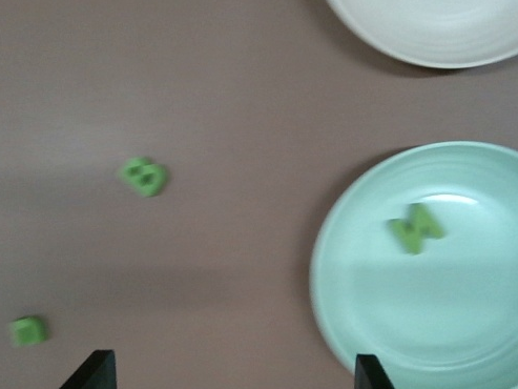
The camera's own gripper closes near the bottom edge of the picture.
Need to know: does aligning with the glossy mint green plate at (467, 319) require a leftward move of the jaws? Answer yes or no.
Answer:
No
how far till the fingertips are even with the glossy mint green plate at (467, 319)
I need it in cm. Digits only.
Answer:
14.1
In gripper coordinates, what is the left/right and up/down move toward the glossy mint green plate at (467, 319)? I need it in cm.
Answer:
right 16.6 and down 2.6
